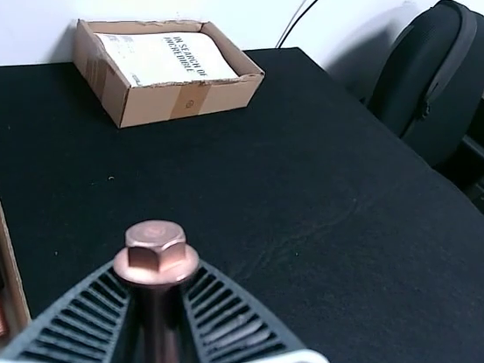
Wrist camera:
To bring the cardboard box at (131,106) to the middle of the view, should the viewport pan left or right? Left.
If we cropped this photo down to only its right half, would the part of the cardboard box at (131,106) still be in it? No.
